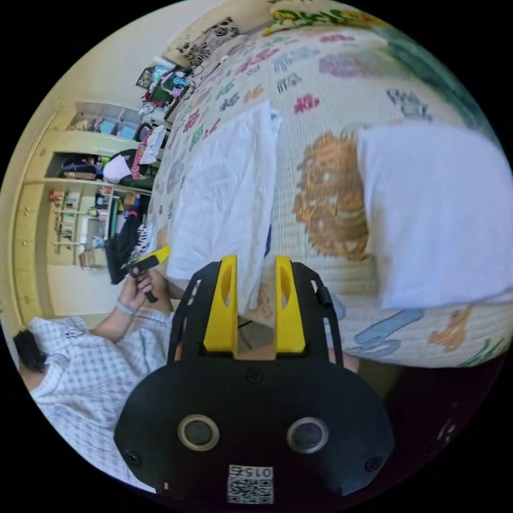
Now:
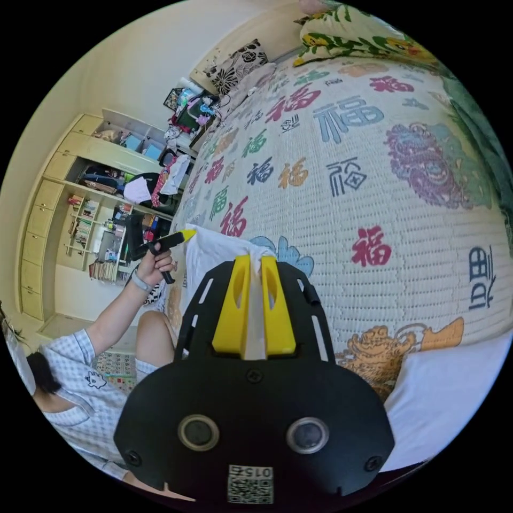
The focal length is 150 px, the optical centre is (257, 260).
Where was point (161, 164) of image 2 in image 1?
[138, 140]
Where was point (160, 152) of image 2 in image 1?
[135, 129]
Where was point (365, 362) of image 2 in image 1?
[324, 161]
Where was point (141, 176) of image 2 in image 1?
[118, 154]
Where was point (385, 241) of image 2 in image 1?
[314, 98]
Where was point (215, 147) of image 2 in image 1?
[190, 107]
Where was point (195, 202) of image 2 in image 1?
[175, 151]
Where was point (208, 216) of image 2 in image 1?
[188, 150]
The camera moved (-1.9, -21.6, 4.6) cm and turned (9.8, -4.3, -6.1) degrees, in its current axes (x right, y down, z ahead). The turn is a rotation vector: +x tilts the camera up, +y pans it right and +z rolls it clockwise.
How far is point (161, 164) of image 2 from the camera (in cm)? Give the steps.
In image 1: (138, 140)
Lens distortion: too large to triangulate
Depth ≈ 154.5 cm
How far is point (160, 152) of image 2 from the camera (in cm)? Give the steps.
In image 1: (135, 129)
Lens distortion: too large to triangulate
Depth ≈ 211.9 cm
